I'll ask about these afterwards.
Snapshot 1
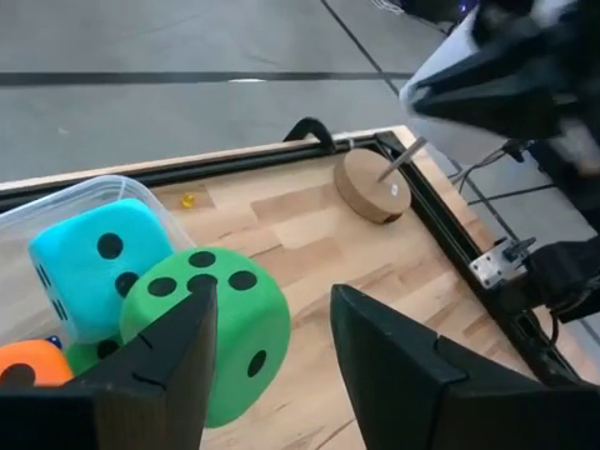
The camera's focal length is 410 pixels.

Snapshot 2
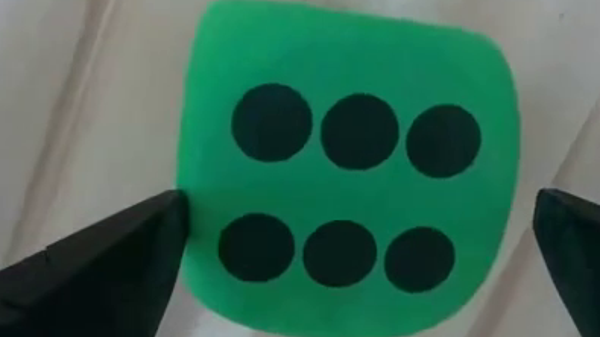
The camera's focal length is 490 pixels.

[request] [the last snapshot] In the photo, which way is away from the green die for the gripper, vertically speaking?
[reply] down
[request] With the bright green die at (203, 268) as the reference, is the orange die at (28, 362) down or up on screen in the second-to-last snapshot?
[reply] down
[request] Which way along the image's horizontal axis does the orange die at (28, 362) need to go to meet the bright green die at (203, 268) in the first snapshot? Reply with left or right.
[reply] right
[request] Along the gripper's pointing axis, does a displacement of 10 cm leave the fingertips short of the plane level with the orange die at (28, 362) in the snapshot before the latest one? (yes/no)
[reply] No.
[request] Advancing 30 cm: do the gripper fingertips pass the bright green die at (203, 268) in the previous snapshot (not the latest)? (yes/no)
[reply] Yes.
